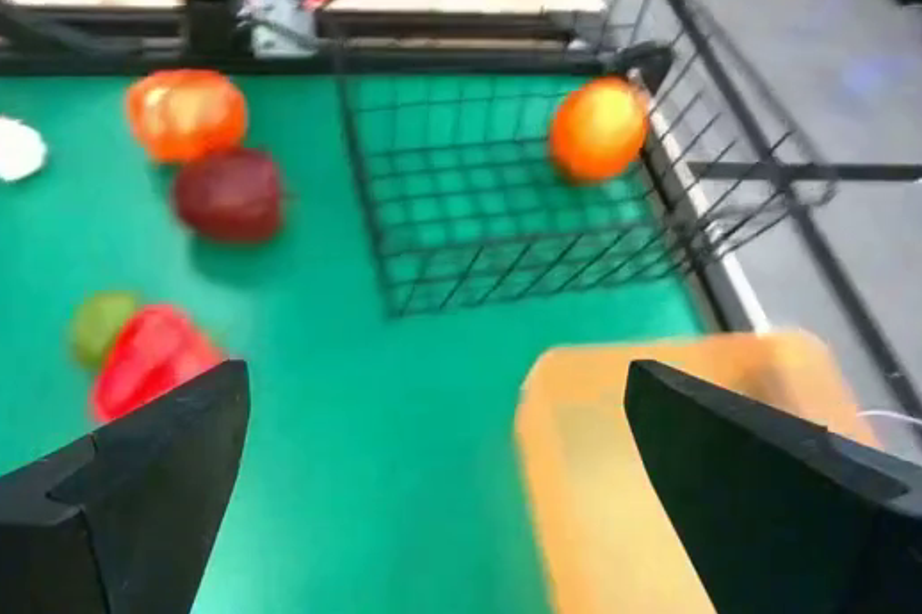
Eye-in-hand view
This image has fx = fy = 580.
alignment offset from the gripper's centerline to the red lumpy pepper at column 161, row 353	13.6 centimetres to the left and 8.2 centimetres down
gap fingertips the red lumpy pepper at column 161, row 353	24.1 centimetres
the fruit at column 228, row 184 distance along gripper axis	28.1 centimetres
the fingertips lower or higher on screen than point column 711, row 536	Higher
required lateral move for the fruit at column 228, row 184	Left
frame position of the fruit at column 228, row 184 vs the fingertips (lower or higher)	Higher
